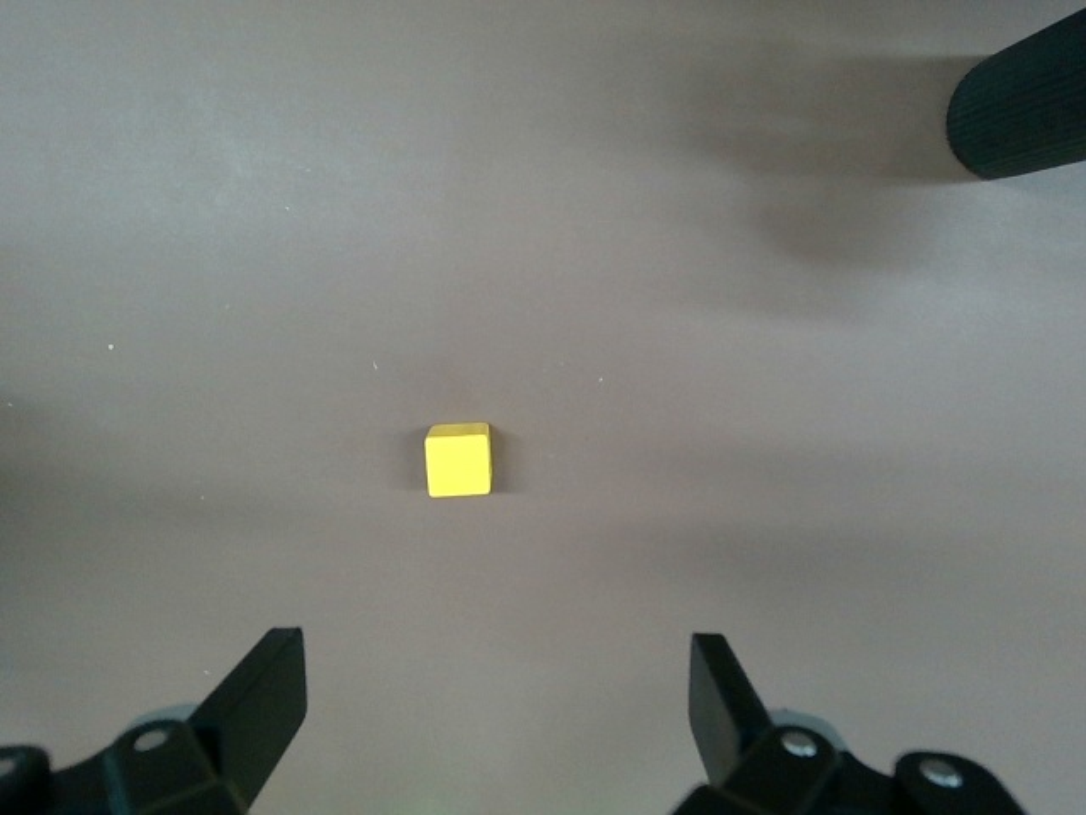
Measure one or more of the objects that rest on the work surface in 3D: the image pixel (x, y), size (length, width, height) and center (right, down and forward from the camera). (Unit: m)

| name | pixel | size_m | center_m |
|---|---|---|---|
| yellow cube | [459, 460] | [0.052, 0.051, 0.051] | [-0.067, 0.040, 0.546] |

